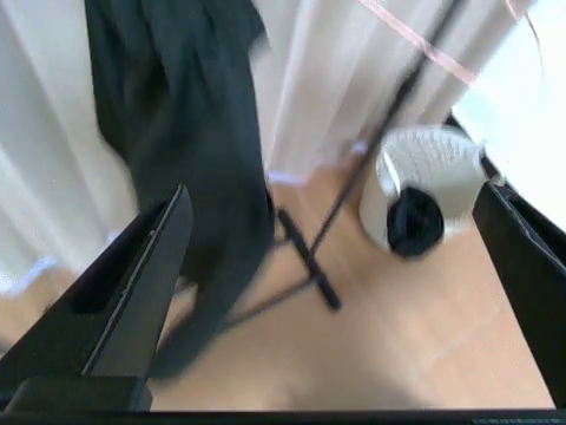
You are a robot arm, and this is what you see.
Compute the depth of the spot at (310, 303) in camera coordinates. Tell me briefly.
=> About 4.2 feet.
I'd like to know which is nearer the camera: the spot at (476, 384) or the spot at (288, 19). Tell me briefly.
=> The closer one is the spot at (288, 19).
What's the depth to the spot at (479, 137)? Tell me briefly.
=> The camera is 5.4 feet from the spot at (479, 137).
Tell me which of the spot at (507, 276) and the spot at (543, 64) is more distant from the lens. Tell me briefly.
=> The spot at (543, 64) is the farther one.
